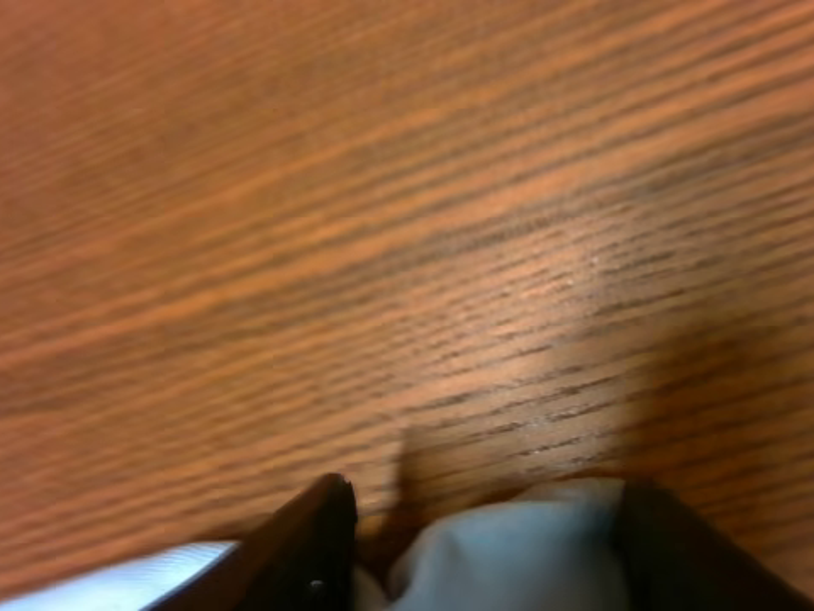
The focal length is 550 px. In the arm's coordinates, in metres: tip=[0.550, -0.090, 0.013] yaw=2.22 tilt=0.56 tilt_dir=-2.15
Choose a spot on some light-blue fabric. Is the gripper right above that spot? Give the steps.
Light-blue fabric: at (518, 557)
Spot straight below the gripper: (502, 483)
Error right in the picture ≈ 0.005 m
Error up in the picture ≈ -0.012 m
Picture right, in the arm's axes = (cos(yaw), sin(yaw)) = (cos(2.22), sin(2.22)) = (-0.605, 0.797)
Picture up, in the arm's axes = (-sin(yaw), cos(yaw)) = (-0.797, -0.605)
Move = error right × picture right + error up × picture up = 0.005 × (-0.605, 0.797) + (-0.012) × (-0.797, -0.605) = (0.007, 0.011) m
Target = tip + move = (0.550, -0.090) + (0.007, 0.011) = (0.557, -0.079) m
Distance to move = √(0.007² + 0.011²) = 0.013 m
Lined up (within 0.02 m)? 0.013 < 0.02, so yes
